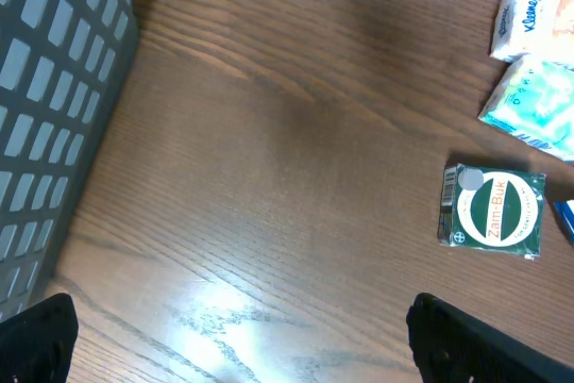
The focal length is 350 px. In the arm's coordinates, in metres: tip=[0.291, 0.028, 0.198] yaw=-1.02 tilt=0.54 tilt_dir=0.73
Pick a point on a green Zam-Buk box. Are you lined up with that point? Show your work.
Green Zam-Buk box: at (492, 197)
Where the gripper would land: (262, 249)
Error right in the image ≈ 0.174 m
Error up in the image ≈ 0.044 m
Image right, in the arm's axes = (cos(yaw), sin(yaw)) = (cos(-1.02), sin(-1.02)) = (0.523, -0.852)
Image up, in the arm's axes = (-sin(yaw), cos(yaw)) = (0.852, 0.523)
Move = error right * image right + error up * image up = 0.174 * (0.523, -0.852) + 0.044 * (0.852, 0.523) = (0.128, -0.125) m
New position = tip + move = (0.291, 0.028) + (0.128, -0.125) = (0.419, -0.097) m
Distance to move = sqrt(0.128^2 + (-0.125)^2) = 0.179 m
Lined up (within 0.02 m)? 0.179 >= 0.02, so no
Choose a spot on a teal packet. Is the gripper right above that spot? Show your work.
Teal packet: at (529, 107)
Where the gripper would land: (262, 249)
Error right in the image ≈ 0.199 m
Error up in the image ≈ 0.109 m
Image right, in the arm's axes = (cos(yaw), sin(yaw)) = (cos(-1.02), sin(-1.02)) = (0.523, -0.852)
Image up, in the arm's axes = (-sin(yaw), cos(yaw)) = (0.852, 0.523)
Move = error right * image right + error up * image up = 0.199 * (0.523, -0.852) + 0.109 * (0.852, 0.523) = (0.197, -0.113) m
New position = tip + move = (0.291, 0.028) + (0.197, -0.113) = (0.488, -0.085) m
Distance to move = sqrt(0.197^2 + (-0.113)^2) = 0.227 m
Lined up (within 0.02 m)? 0.227 >= 0.02, so no
